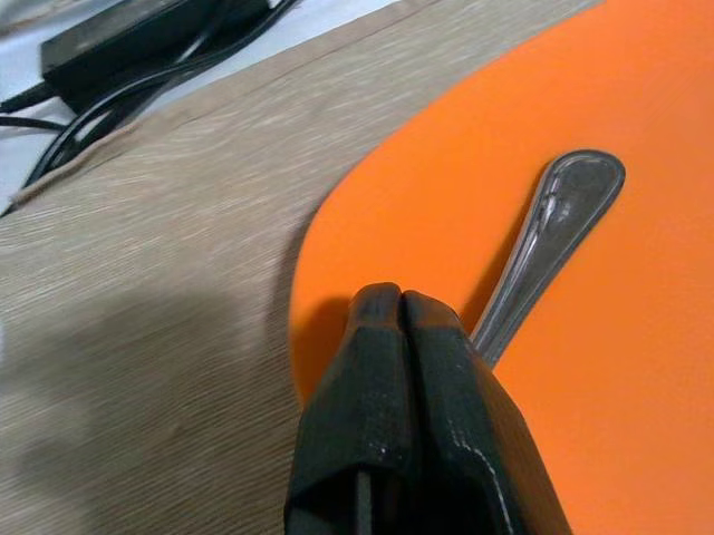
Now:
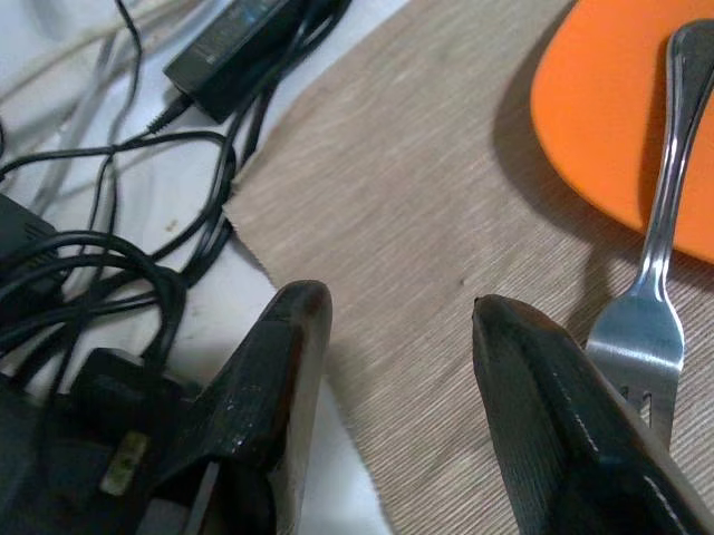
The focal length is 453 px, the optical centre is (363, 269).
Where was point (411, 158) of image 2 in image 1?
[219, 227]
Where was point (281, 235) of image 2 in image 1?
[35, 282]
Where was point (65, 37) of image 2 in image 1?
out of view
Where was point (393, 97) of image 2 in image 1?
[244, 143]
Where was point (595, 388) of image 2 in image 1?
on the gripper
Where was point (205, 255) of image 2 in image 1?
out of view
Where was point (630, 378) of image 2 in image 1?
out of view
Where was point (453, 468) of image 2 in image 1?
out of view
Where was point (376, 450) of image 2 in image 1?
out of view
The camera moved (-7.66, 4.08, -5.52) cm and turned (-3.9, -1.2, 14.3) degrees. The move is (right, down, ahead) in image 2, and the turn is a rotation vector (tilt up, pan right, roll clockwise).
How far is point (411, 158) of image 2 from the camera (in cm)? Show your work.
Same point in image 1: (219, 227)
Lens distortion: small
Without the rotation = (219, 227) rotated by (3.9, 1.2, -14.3) degrees = (219, 232)
Parallax in x = 219 - 411 = -192 px
Pixels from centre = 219 - 363 = -144 px
Depth = (focal length × move right - pixels from centre × move ahead) / parallax = (453 × (-7.66) - (-144) × (-5.52)) / (-192) = (-3469.98 - 794.88) / (-192) = -4264.86 / (-192) = 22.2 cm
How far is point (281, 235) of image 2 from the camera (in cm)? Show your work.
Same point in image 1: (35, 282)
Lens distortion: small
Without the rotation = (35, 282) rotated by (3.9, 1.2, -14.3) degrees = (60, 329)
Parallax in x = 60 - 281 = -221 px
Pixels from centre = 60 - 363 = -303 px
Depth = (focal length × move right - pixels from centre × move ahead) / parallax = (453 × (-7.66) - (-303) × (-5.52)) / (-221) = (-3469.98 - 1672.56) / (-221) = -5142.54 / (-221) = 23.3 cm
